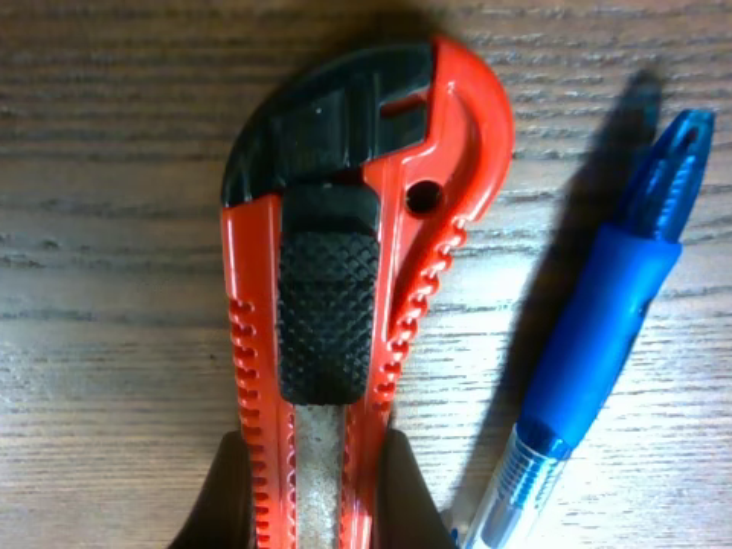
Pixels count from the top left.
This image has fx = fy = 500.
Could you estimate how far point 269,334 is from the camera in inches? No need to be exact.
=> 3
Say the depth of point 247,186. (Unit: inches) No need to be exact.
=> 3
Is it point 507,305 or point 55,113 that's farther from the camera?
=> point 507,305
How much distance lies between point 301,383 and point 55,113, point to point in inches? No need to be exact.
=> 2
Let me know the depth of point 301,383. (Unit: inches) No need to be exact.
=> 3
